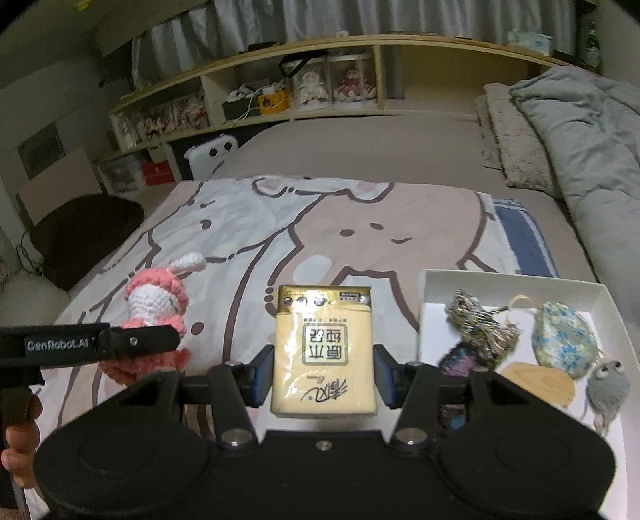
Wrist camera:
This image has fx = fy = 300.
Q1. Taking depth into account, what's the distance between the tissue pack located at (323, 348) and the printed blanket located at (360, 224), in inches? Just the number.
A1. 14.5

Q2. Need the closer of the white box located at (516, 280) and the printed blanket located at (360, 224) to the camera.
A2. white box

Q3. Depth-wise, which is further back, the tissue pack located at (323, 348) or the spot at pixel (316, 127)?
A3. spot at pixel (316, 127)

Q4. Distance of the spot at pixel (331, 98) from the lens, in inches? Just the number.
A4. 39.4

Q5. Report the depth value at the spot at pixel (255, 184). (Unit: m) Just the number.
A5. 0.606

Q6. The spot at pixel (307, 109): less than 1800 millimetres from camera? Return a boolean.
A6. True

